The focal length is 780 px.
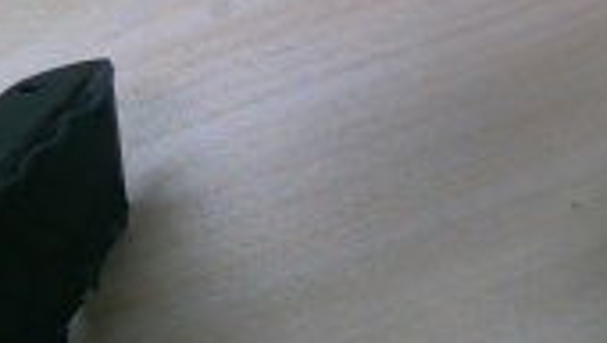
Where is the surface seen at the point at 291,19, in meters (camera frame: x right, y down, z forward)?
(-0.002, -0.025, 0.126)

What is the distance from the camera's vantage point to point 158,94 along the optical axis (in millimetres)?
123

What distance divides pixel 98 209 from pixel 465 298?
0.168ft

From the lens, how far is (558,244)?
0.110m

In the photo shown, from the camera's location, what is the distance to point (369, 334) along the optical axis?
0.354 ft

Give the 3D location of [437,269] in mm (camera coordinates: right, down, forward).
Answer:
(19, 13, 110)

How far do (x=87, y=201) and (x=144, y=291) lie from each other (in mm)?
30

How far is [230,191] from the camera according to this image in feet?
0.382

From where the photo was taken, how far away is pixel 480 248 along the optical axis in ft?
0.364

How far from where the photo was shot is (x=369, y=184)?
0.378 ft

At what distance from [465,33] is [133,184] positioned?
0.187ft

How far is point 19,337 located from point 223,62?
0.202 ft

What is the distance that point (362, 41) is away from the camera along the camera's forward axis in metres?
0.124

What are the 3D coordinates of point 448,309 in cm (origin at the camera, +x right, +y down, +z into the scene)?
(2.0, 1.9, 10.8)

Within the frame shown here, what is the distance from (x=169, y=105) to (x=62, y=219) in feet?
0.146

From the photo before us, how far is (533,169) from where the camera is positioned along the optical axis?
4.51 inches

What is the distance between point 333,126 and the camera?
11.9cm

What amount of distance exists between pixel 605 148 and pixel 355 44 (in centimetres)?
4.2
